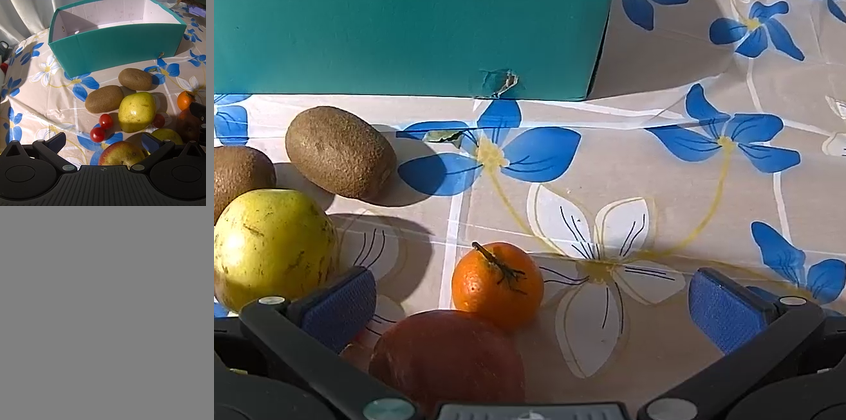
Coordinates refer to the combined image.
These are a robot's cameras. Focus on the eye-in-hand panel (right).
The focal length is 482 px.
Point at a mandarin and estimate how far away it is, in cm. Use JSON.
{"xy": [497, 285], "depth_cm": 19.7}
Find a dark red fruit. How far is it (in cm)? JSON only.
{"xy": [448, 361], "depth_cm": 15.8}
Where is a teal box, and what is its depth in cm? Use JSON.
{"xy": [396, 27], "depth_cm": 24.8}
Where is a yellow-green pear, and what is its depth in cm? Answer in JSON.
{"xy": [270, 248], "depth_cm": 17.8}
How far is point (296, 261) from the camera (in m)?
0.184
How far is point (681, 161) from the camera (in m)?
0.286
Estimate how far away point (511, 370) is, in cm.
16.7
